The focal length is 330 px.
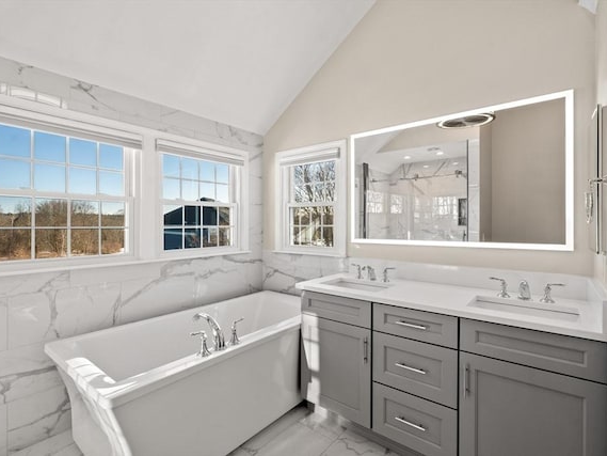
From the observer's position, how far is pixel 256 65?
2.94 meters

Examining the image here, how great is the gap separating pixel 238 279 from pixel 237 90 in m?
1.87

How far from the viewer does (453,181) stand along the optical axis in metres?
2.41

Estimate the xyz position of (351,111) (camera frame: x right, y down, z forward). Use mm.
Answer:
(430, -1047, 2975)

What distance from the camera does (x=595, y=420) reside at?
4.70 feet

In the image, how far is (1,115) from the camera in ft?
6.43

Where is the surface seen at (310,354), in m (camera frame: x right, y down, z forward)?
(0.05, 0.92, 2.42)

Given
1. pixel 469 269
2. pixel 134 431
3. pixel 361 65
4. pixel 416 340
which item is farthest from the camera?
pixel 361 65

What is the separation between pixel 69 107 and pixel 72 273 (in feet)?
3.80

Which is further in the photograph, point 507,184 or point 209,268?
point 209,268

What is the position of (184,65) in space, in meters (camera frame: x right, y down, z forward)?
(-0.96, -1.30, 2.61)

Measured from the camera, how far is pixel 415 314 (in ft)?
6.32

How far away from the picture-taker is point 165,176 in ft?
9.68

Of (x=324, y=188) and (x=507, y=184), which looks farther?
(x=324, y=188)

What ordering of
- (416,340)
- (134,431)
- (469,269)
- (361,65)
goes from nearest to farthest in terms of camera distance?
(134,431)
(416,340)
(469,269)
(361,65)

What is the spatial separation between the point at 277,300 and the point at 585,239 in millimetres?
2410

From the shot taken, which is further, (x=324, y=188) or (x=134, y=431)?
(x=324, y=188)

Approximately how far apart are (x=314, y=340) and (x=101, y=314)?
5.22 feet

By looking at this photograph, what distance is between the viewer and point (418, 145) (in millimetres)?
2596

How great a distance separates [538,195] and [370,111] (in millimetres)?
1412

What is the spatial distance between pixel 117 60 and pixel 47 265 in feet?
4.97

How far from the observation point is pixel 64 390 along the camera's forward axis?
2212 millimetres

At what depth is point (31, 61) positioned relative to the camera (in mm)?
2057
